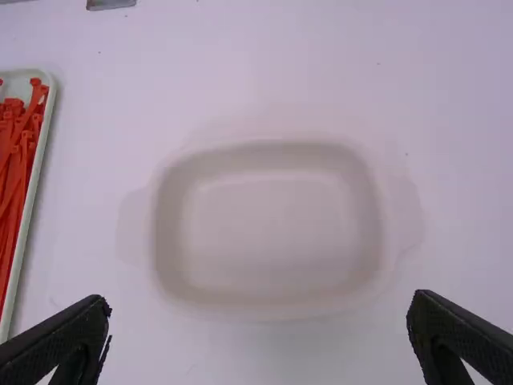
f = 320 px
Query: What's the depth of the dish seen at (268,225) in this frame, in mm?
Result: Roughly 279 mm from the viewpoint.
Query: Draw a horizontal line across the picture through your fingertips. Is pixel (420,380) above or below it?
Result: In the picture, pixel (420,380) is below the fingertips.
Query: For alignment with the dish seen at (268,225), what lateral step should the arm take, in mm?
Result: Should be 9 mm right.
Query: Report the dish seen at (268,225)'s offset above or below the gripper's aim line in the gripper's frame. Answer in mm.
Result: Move 72 mm down.
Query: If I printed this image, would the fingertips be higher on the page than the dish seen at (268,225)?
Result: No.
